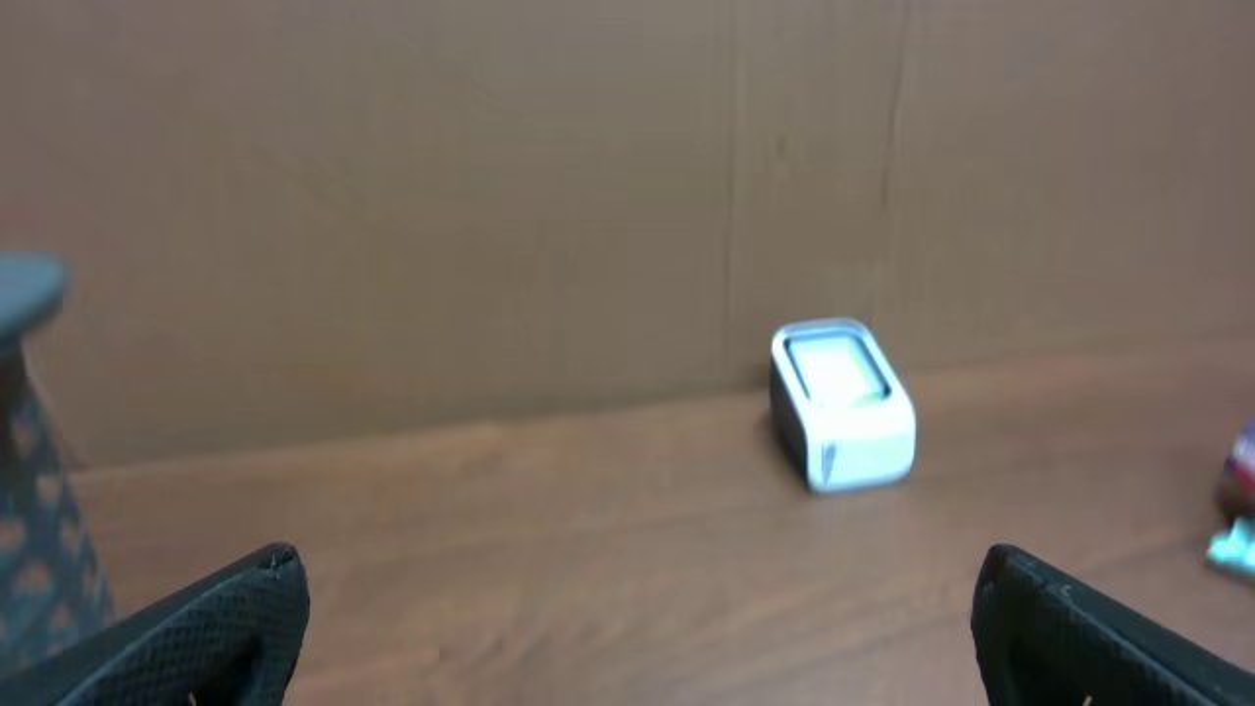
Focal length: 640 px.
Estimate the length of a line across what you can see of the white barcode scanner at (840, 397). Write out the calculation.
Real size: about 14.4 cm
Opposite edges: (827, 320), (855, 486)
Size in the image = sqrt((855 - 827)^2 + (486 - 320)^2) = 168 px
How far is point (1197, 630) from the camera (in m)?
0.379
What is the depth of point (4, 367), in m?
0.196
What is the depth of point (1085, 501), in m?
0.481
